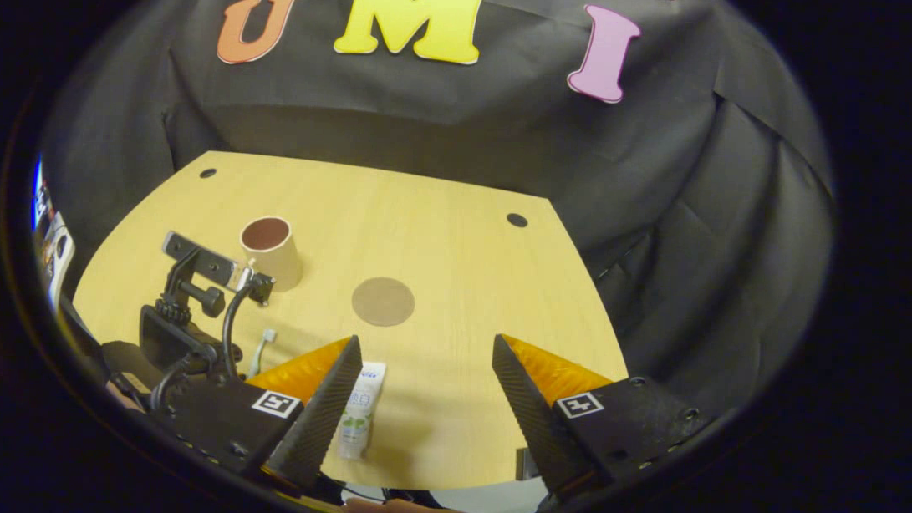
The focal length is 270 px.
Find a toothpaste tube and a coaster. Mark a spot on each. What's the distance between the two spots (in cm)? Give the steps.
Toothpaste tube: at (360, 412), depth ≈ 22.9 cm
Coaster: at (383, 301), depth ≈ 38.1 cm
Offset across the image ≈ 11.6 cm
Depth offset = 38.1 − 22.9 = 15.2 cm
Distance = √(offset across the image² + depth offset²) = √(11.6² + 15.2²) = 19.1 cm
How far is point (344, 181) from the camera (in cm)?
66.8
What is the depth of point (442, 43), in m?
0.491
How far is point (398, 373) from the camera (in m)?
0.288
